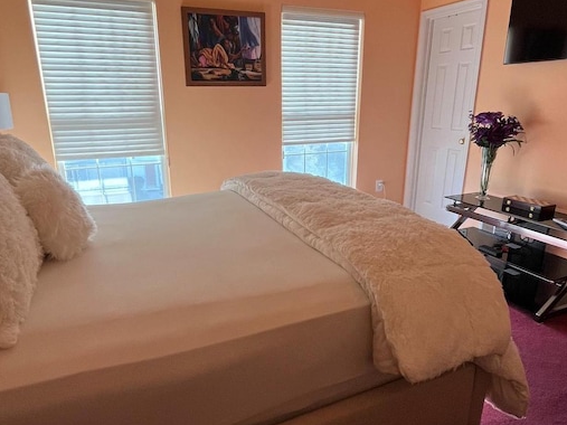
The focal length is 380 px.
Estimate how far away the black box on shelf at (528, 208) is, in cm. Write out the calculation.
Edge pixels: (502, 202), (554, 214)
Physical size ≈ 35.7 cm
Size in the image = √((554 − 502)² + (214 − 202)²) = 53 px
Distance = focal length × physical size ÷ size in the image = 380 × 35.7 ÷ 53 = 256.0 cm
